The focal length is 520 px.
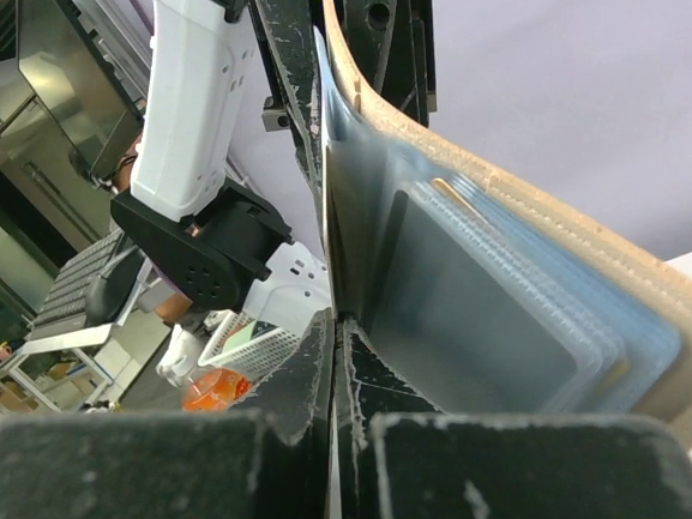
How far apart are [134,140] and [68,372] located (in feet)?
15.361

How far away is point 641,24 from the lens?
543 mm

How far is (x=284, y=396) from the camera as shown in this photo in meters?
0.085

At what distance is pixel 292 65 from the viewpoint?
7.29 inches

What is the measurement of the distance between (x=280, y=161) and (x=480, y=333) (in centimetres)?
63.8

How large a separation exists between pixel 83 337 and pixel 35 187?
198.78 inches

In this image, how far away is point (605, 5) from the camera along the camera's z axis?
54.1 cm

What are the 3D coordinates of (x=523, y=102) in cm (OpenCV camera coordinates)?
(20.9, -18.5, 61.0)

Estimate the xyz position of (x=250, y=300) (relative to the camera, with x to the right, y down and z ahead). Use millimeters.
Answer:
(-79, 33, 425)

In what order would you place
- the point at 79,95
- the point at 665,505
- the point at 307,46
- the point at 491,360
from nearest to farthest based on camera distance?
the point at 665,505 < the point at 491,360 < the point at 307,46 < the point at 79,95

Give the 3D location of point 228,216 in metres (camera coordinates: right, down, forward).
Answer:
(-0.098, -0.036, 0.431)

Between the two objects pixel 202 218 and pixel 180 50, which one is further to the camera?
pixel 202 218

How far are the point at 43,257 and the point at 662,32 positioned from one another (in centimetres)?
551.0

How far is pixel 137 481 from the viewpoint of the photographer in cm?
3.1

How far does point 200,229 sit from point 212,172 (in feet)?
0.183

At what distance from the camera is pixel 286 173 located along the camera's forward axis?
732 millimetres

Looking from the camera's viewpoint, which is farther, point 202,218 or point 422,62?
point 202,218

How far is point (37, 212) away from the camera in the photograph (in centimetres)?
493.0

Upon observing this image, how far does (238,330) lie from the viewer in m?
1.077

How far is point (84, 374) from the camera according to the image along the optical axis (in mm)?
4588

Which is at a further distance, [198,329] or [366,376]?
[198,329]

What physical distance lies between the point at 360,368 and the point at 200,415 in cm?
6.5

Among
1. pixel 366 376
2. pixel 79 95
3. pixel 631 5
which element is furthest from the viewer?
pixel 79 95
